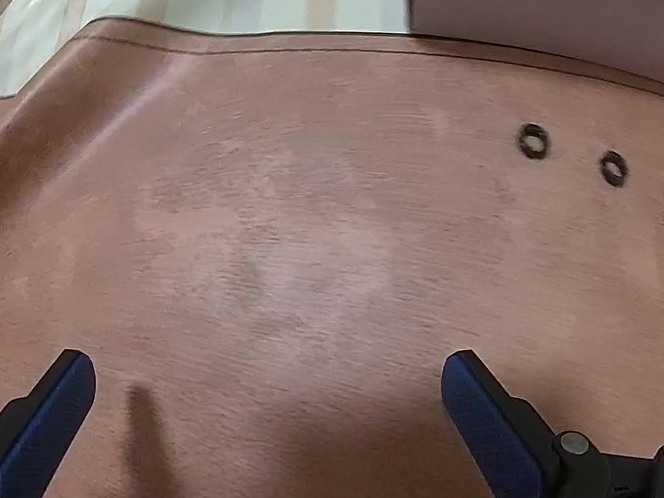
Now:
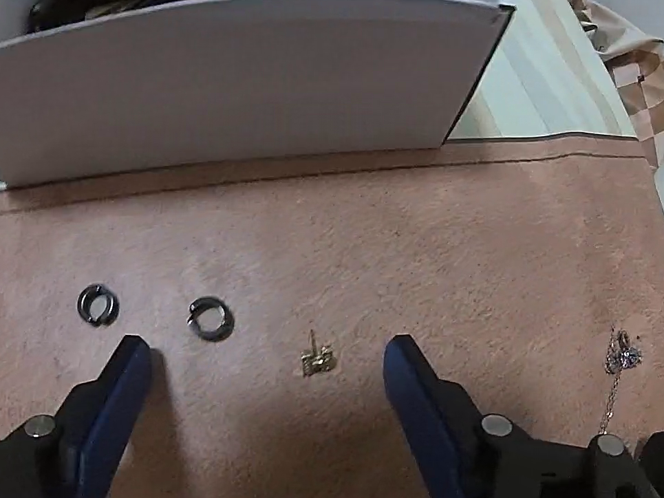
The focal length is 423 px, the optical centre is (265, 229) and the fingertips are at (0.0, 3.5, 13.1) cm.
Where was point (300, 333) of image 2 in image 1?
[659, 193]
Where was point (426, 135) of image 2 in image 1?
out of view
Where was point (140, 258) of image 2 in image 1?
[553, 114]
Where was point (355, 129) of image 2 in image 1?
out of view
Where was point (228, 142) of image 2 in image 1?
[604, 47]
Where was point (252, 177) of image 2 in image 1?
[610, 79]
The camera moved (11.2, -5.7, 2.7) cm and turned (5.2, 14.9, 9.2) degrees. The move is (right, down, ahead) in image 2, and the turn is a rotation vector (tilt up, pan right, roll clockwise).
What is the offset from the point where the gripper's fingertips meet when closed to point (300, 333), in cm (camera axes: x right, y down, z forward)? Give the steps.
Same point in image 1: (659, 193)
Lens distortion: too large to triangulate
Depth ≈ 12.7 cm
Right of the camera = (x - centre x) · depth / focal length = (300 - 265) · 12.7 / 423 = 1.1 cm
Down from the camera = (y - centre y) · depth / focal length = (333 - 229) · 12.7 / 423 = 3.1 cm
From the fingertips = (right, down, depth) - fingertips = (1.1, 3.1, 12.7) - (0.0, 3.5, 13.1) = (1.1, -0.4, -0.4) cm
Between the fingers? yes
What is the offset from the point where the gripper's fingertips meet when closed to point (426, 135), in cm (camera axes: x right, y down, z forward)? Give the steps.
Same point in image 1: out of view, so can't triangulate
Depth ≈ 14.5 cm
Right of the camera ≈ 5.9 cm
Down from the camera ≈ -3.4 cm
From the fingertips = (right, down, depth) - fingertips = (5.9, -3.4, 14.5) - (0.0, 3.5, 13.1) = (5.9, -6.9, 1.4) cm
Between the fingers? no
